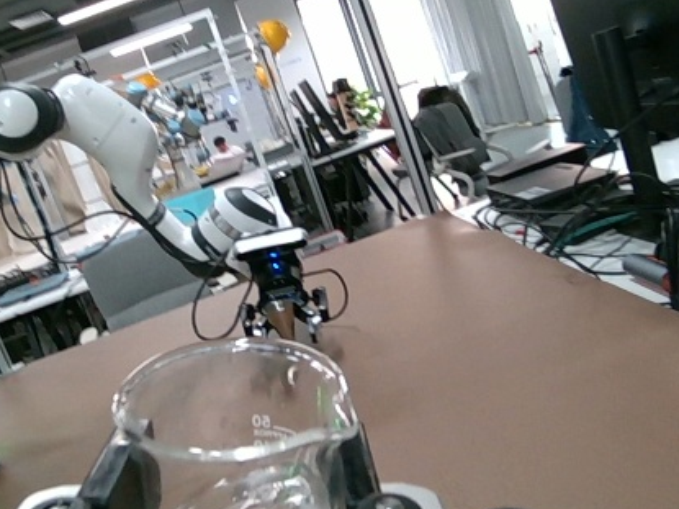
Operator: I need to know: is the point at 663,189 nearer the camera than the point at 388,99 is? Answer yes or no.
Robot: Yes
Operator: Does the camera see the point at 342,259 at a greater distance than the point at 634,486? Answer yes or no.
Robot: Yes
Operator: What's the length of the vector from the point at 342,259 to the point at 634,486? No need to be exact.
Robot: ~101 cm
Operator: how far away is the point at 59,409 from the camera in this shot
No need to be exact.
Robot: ~114 cm
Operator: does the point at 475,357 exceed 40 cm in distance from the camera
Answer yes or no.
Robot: Yes
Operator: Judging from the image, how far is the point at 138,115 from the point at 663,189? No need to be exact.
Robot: ~84 cm
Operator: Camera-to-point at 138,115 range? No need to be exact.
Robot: ~98 cm
